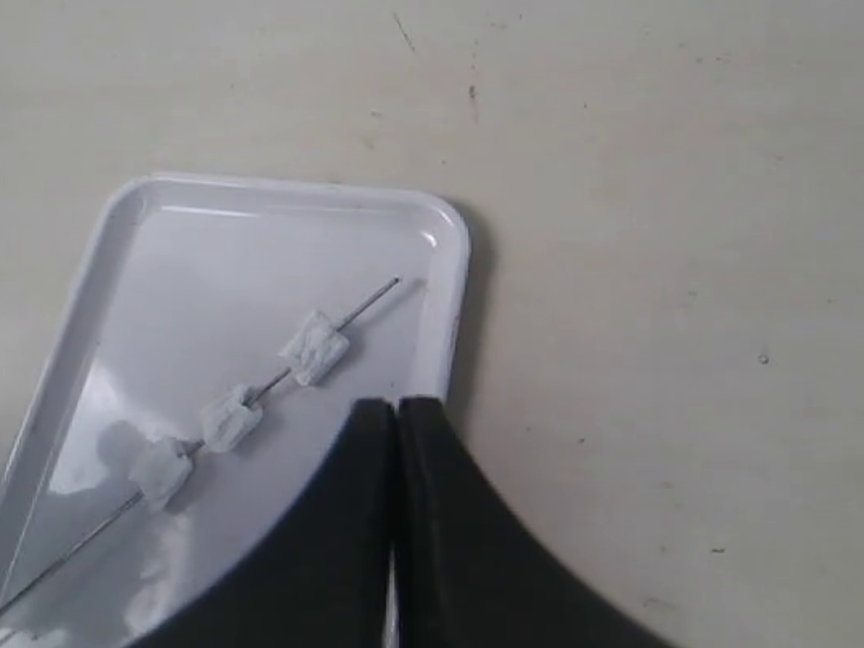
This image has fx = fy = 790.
<question>How far in front of the tool tip does the tray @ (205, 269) sit along the gripper's axis, ignoring sideways offset? No need to be exact. Tell me briefly.</question>
<answer>Something like 10 inches.</answer>
<question>Give the along-axis distance from the fingertip plane to the metal skewer. No need to be exact. Tell me briefly.</question>
<answer>9 inches along the approach axis.</answer>
<question>Which way is the tray from the gripper, left or right? Tell me briefly.</question>
<answer>It's left for the tray.</answer>
